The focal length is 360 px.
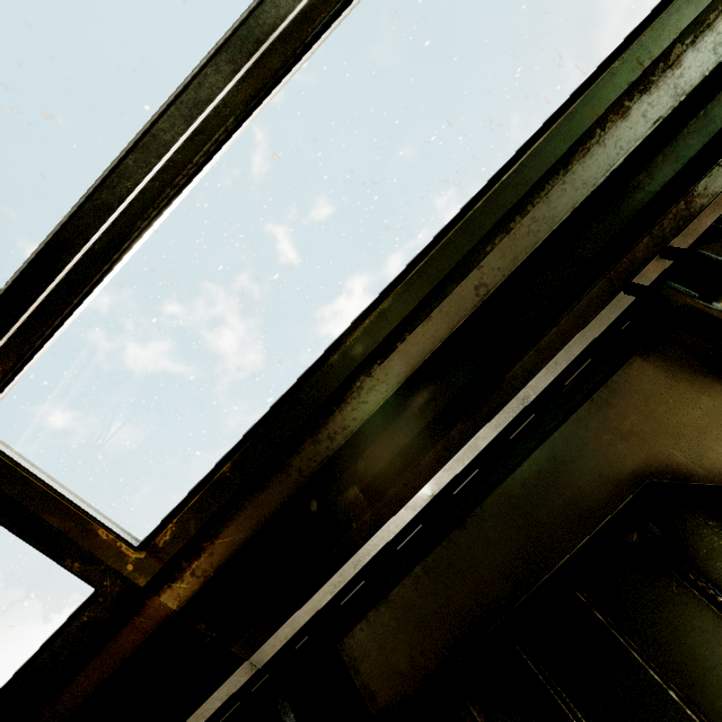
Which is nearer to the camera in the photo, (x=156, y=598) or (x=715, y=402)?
(x=715, y=402)

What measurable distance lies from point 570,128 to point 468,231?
40 centimetres

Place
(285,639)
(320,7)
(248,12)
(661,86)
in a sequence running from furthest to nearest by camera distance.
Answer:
(285,639), (661,86), (320,7), (248,12)

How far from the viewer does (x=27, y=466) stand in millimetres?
1056

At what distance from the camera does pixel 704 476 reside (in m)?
0.93

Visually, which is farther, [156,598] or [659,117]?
[156,598]

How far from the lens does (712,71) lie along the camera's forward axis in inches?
40.8

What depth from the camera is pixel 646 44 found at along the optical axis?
101 centimetres

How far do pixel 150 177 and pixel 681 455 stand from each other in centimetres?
159

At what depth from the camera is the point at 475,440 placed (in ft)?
3.80

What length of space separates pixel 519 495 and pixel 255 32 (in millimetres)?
1448

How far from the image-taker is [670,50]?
102 centimetres

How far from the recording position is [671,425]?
0.99 m

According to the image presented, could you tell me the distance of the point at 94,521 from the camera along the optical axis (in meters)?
1.09

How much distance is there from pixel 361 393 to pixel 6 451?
1040 millimetres

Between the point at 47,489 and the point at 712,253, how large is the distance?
2.00m

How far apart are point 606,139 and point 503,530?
1182 mm

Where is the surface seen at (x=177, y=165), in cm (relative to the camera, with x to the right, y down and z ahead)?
(-49, -52, 96)

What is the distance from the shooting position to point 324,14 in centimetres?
93

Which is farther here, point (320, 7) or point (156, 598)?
point (156, 598)

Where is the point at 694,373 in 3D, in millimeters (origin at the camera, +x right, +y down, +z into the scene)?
(937, 36, 1015)

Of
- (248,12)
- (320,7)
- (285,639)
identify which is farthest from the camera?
(285,639)

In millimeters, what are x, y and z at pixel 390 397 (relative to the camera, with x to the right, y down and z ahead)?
(92, 113, 1110)
